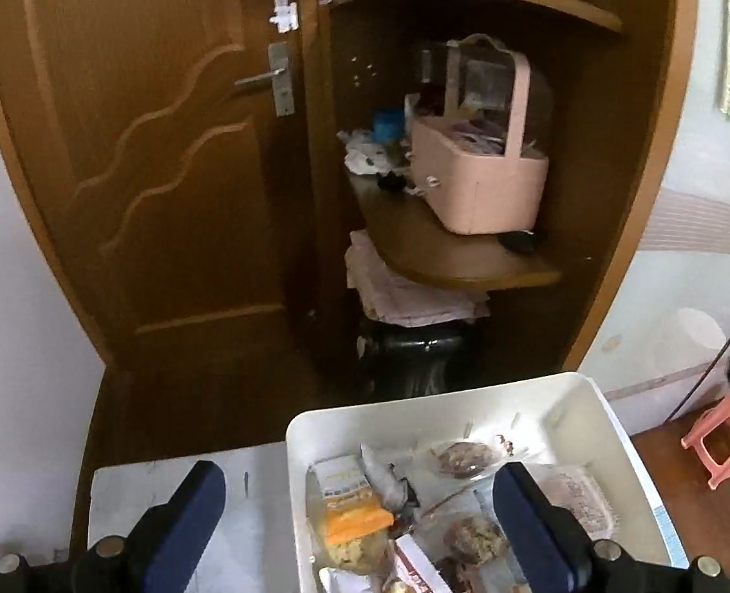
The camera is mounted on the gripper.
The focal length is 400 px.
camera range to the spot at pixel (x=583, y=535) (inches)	2.6
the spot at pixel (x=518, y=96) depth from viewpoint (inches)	19.3
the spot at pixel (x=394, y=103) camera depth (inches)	35.5
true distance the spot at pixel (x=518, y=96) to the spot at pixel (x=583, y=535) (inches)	22.5
